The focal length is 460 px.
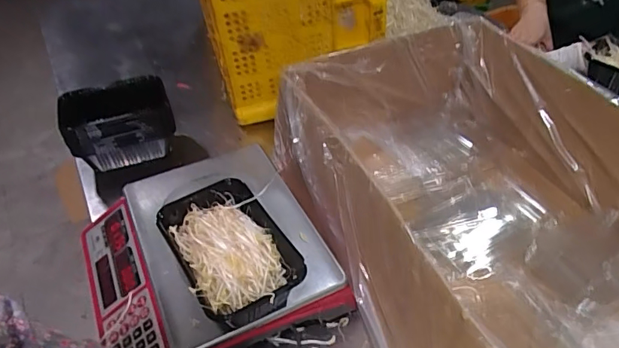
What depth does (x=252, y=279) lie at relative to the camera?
0.516 meters

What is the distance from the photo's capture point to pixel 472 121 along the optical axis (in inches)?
39.16

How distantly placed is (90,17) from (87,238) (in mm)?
833

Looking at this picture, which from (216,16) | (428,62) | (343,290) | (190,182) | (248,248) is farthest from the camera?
(428,62)

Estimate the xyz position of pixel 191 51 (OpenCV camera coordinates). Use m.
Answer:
(-0.313, -0.326, 1.225)

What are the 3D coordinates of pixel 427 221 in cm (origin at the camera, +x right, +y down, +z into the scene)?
(20.2, 8.2, 79.7)

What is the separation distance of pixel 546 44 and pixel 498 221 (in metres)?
0.667

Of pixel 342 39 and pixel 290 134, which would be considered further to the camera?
pixel 342 39

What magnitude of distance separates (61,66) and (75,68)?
0.034m

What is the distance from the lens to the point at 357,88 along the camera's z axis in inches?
32.71

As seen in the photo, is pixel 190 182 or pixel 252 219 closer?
pixel 252 219

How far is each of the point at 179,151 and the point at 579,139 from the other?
71.8 centimetres

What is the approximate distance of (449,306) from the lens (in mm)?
454

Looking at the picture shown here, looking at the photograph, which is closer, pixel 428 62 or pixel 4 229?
pixel 428 62

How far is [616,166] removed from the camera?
71.0cm

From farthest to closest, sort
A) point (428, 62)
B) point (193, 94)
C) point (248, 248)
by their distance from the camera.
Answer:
1. point (193, 94)
2. point (428, 62)
3. point (248, 248)

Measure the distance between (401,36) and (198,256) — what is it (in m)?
0.534

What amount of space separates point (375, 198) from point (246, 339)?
231 millimetres

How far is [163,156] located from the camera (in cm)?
89.2

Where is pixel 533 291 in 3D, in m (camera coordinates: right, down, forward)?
(0.318, 0.167, 0.659)

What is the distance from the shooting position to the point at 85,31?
1.212 metres

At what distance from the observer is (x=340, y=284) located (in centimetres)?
57.4

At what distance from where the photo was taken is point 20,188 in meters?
1.914
